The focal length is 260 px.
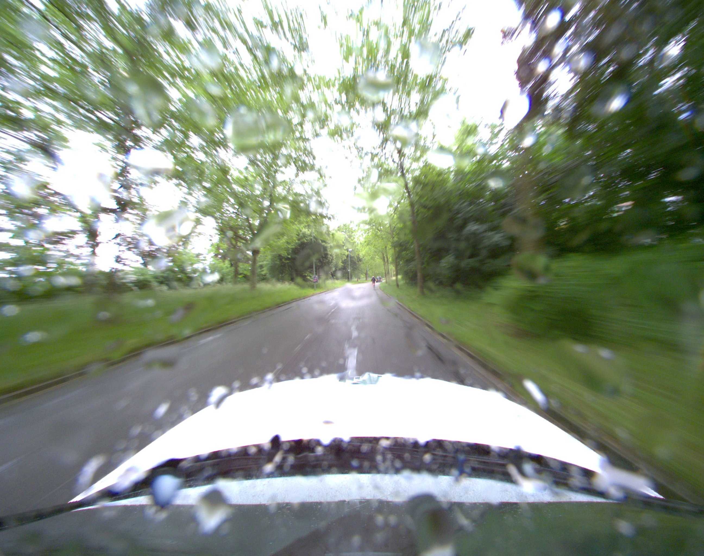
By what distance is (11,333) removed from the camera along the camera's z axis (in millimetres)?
6712

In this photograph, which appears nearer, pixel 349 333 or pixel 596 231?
pixel 349 333

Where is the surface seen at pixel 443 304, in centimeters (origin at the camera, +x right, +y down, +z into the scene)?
(360, 117, 1100)

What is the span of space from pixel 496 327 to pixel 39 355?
993cm

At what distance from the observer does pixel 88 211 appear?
908 inches

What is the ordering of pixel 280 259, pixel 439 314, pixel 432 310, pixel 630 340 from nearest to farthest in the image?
pixel 630 340 → pixel 439 314 → pixel 432 310 → pixel 280 259

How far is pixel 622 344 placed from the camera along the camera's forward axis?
175 inches

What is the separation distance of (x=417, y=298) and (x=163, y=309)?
499 inches

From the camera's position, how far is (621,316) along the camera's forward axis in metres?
5.45

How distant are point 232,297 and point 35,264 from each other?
16.8 metres

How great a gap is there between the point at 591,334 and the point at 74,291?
1333 inches

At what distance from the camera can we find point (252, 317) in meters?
11.8

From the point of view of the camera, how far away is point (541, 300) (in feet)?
16.6

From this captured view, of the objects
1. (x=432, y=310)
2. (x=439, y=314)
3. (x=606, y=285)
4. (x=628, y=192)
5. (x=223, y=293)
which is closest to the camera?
(x=606, y=285)

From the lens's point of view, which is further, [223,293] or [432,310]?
[223,293]

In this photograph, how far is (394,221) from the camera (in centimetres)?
3023

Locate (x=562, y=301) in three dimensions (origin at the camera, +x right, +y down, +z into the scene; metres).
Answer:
(3.82, 0.46, 4.88)

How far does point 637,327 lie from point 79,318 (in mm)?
13678

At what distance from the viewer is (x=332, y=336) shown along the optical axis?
23.2 feet

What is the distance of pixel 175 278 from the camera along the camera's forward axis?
1248 inches

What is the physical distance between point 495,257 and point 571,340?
24.0 feet

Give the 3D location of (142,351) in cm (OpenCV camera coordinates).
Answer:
(-493, 170, 605)

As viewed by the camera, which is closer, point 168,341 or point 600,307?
point 600,307
